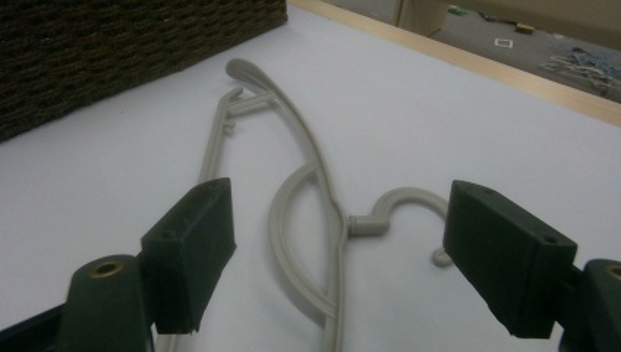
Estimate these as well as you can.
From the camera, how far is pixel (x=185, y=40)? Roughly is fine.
Close to 356 millimeters.

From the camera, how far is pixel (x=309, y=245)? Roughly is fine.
Close to 212 millimeters.

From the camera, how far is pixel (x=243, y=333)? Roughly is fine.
Close to 174 millimeters.

